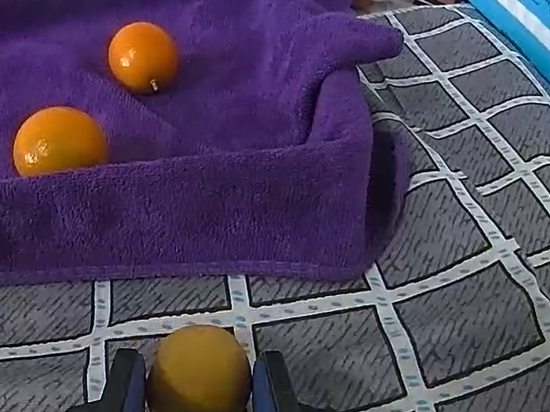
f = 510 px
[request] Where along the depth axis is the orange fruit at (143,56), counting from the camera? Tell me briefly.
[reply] Maybe 21.3 centimeters.
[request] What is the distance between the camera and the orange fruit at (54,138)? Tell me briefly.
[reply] I'd say 16.7 centimeters.
